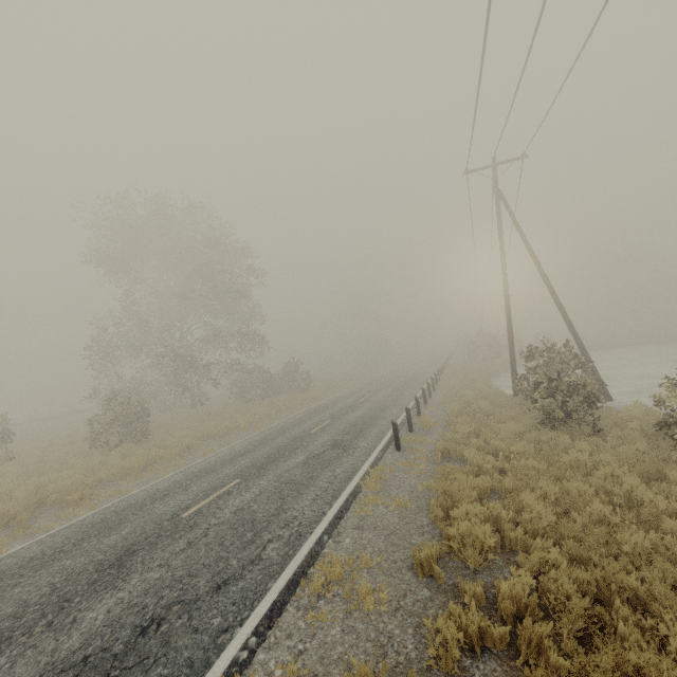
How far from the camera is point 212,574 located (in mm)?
5828

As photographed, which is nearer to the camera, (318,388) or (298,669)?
(298,669)

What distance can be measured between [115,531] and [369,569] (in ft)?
20.4

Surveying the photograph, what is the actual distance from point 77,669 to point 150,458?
12.0m

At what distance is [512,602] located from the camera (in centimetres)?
447

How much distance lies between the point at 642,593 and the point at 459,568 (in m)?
2.32

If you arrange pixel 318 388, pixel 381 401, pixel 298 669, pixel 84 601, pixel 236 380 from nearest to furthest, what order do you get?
pixel 298 669 < pixel 84 601 < pixel 381 401 < pixel 236 380 < pixel 318 388

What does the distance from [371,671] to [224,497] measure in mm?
6220

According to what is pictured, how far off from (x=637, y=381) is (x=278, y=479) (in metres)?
21.3

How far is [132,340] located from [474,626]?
2807cm

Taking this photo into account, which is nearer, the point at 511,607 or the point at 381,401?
the point at 511,607

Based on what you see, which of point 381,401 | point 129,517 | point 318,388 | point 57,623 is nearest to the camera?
point 57,623

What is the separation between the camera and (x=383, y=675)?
353 cm

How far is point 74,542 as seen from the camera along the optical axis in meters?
7.77

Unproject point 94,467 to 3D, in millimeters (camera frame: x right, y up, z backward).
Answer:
(-10422, -5494, -14469)

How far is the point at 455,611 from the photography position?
4.22m

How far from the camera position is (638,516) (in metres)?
6.48

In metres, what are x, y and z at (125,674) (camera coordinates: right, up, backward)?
(-2.59, -4.07, -4.11)

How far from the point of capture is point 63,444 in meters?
21.3

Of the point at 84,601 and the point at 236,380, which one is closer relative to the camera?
the point at 84,601

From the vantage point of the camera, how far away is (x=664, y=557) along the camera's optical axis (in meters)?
5.11
